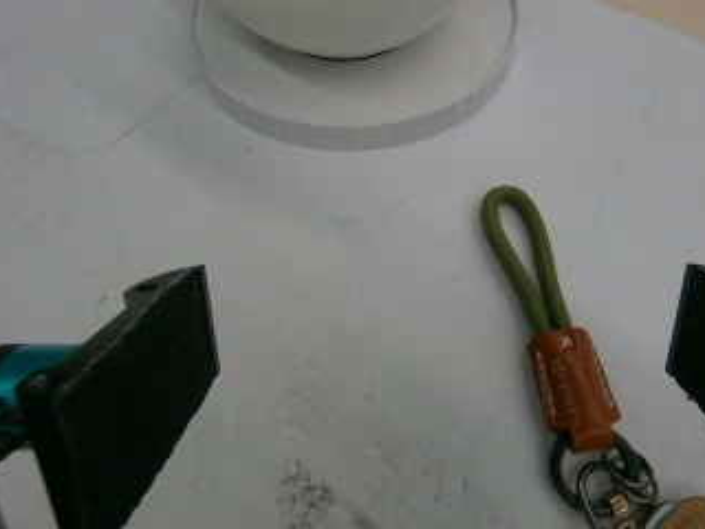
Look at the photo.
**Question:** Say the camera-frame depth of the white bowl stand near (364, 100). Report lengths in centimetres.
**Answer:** Approx. 21.5 centimetres

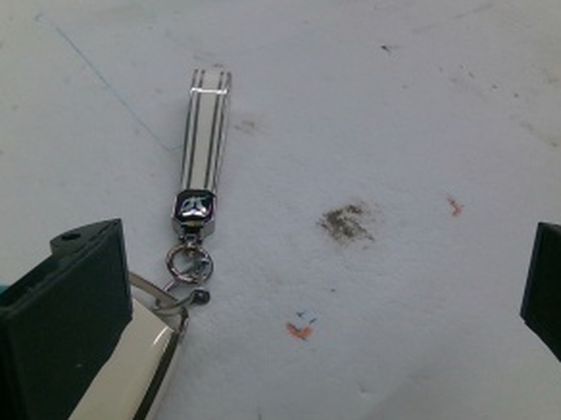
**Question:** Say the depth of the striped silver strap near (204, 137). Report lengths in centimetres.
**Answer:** Approx. 18.3 centimetres

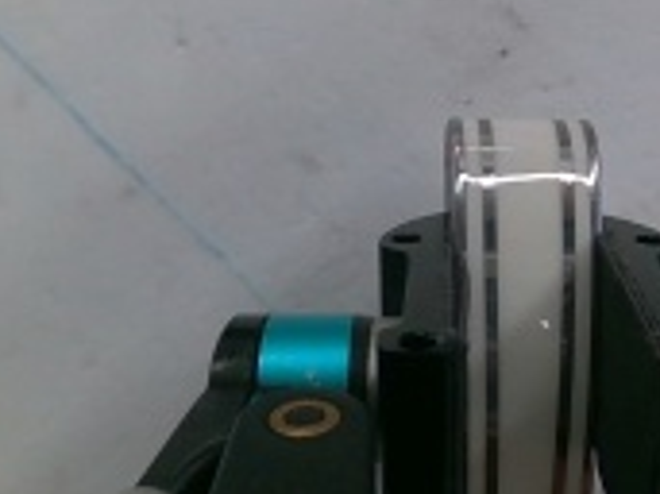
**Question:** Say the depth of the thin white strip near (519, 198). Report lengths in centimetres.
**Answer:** Approx. 8.6 centimetres

